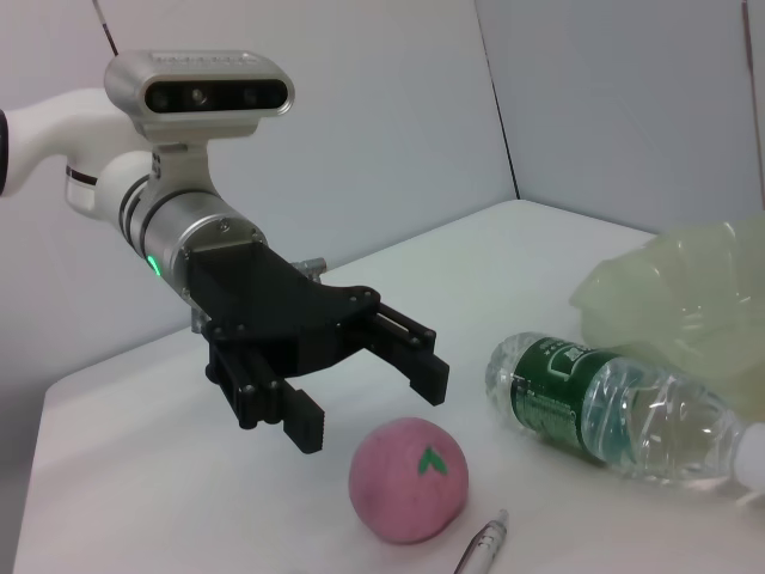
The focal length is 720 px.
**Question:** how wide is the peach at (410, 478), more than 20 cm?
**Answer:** No.

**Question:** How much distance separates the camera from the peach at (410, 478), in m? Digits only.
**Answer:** 0.391

